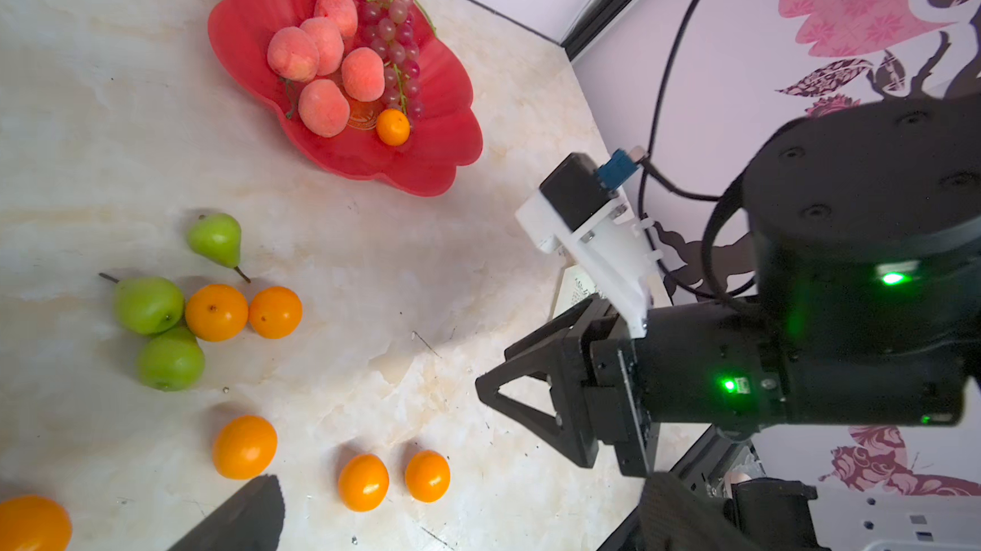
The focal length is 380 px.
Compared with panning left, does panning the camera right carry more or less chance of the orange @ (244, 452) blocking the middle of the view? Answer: less
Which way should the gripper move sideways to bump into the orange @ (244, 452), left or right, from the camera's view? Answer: left
